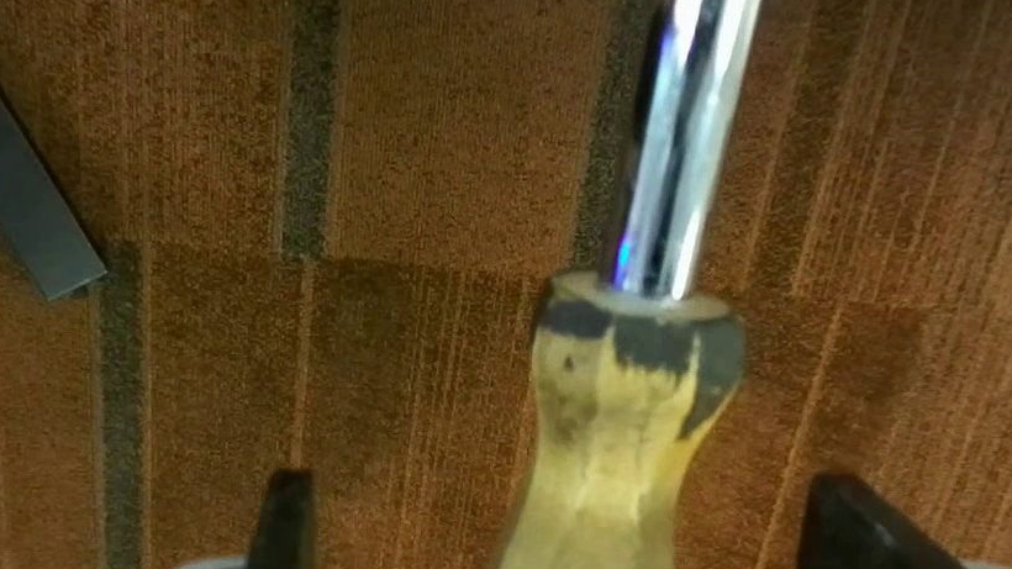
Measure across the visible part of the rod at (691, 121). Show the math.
Physical size ≈ 1.4 cm
Edge pixels: (636, 108), (728, 130)
Size in pixels = √((728 - 636)² + (130 - 108)²) = 95 px
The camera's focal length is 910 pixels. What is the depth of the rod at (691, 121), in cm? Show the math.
Distance = focal length · physical size / size in pixels = 910 · 1.4 / 95 = 13.4 cm
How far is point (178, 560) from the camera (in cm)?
108.2
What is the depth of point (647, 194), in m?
0.132
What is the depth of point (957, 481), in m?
1.017
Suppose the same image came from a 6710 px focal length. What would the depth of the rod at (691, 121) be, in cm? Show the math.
Distance = focal length · physical size / size in pixels = 6710 · 1.4 / 95 = 98.9 cm
